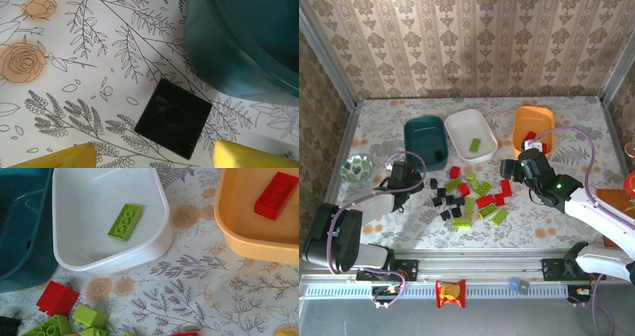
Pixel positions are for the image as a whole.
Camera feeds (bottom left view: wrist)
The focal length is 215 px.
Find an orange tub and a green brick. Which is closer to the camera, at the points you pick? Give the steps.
Orange tub: pixel (267, 247), depth ≈ 21.8 cm
Green brick: pixel (125, 222), depth ≈ 34.6 cm
Compare the depths: 21.8 < 34.6
Answer: orange tub
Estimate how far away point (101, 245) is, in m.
0.345
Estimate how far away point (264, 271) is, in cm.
27.2
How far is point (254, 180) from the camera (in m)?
0.331
